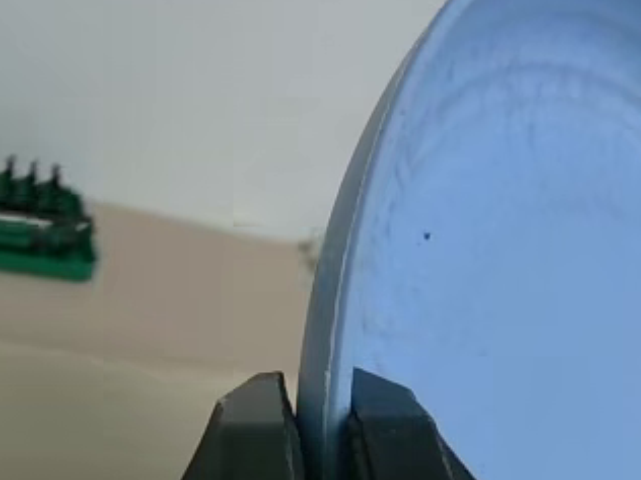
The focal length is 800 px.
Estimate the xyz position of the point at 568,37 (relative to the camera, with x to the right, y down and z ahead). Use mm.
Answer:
(48, -39, 166)

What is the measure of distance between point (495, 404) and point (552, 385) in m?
0.017

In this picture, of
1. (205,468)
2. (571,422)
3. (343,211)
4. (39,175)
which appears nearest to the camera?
(205,468)

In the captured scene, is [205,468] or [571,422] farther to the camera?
[571,422]

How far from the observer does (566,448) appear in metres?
0.144

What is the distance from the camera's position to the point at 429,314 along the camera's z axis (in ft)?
0.429

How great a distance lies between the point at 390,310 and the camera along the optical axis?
0.410 ft

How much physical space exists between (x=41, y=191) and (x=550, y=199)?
0.452 meters

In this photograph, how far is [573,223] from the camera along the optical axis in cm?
16.4

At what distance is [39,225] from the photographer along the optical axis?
509mm

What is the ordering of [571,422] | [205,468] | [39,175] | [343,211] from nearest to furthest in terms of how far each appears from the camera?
1. [205,468]
2. [343,211]
3. [571,422]
4. [39,175]

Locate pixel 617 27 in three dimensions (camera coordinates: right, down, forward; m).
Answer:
(0.059, -0.043, 0.174)

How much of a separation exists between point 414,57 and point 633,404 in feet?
0.285

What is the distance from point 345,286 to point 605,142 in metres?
0.108

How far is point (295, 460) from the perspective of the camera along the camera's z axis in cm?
7.3

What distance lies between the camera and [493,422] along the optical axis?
0.133 m

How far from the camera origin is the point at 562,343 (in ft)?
0.498

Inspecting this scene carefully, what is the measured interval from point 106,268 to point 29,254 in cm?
5.8

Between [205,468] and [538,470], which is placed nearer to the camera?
[205,468]

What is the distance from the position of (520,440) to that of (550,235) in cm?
4.2

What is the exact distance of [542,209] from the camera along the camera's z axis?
0.158m

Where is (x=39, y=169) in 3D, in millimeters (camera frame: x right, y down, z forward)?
(-207, -53, 582)

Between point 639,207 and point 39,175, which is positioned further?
point 39,175
